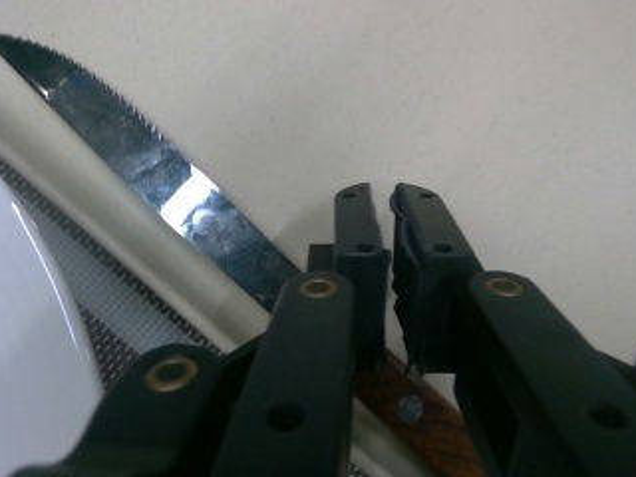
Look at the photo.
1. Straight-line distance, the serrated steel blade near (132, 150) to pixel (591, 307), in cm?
13.1 cm
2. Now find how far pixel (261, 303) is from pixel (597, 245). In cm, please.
9.5 cm
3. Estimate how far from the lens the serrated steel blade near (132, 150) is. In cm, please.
11.7 cm
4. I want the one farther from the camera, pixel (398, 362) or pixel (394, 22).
pixel (394, 22)
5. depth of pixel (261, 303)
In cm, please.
11.1 cm
